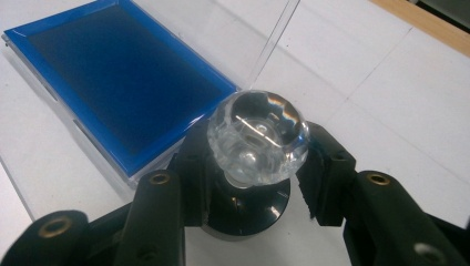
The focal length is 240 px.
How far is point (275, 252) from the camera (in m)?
0.124
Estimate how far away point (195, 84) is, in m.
0.154
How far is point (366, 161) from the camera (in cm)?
16.1
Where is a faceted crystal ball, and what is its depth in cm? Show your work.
Location: (258, 129)
Edge pixels: (214, 154), (303, 119)
Apparent size = √((303 − 214)² + (154 − 119)²) = 96 px
Actual size ≈ 3.4 cm
Depth = focal length × actual size / apparent size = 240 × 3.4 / 96 = 8.5 cm
